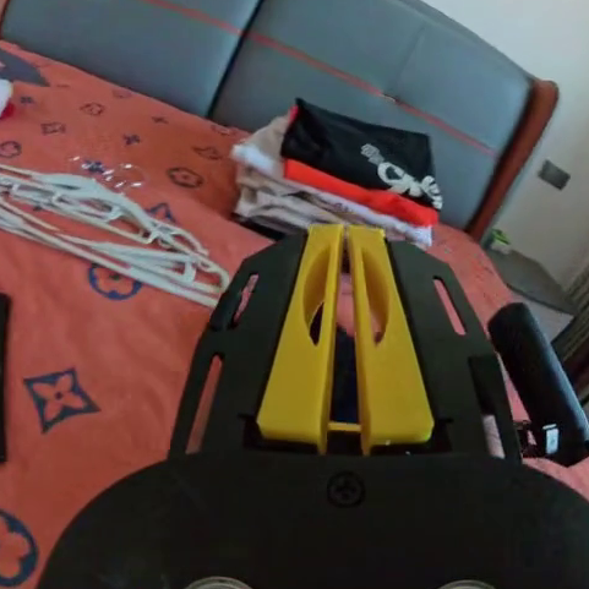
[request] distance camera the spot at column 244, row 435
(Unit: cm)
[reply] 6.9
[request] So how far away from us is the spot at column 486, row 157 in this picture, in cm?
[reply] 101.8
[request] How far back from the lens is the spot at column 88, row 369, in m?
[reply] 0.322
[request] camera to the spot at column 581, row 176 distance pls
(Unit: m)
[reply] 1.212
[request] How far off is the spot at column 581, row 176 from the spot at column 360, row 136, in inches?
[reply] 54.8
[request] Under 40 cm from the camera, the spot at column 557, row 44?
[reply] no
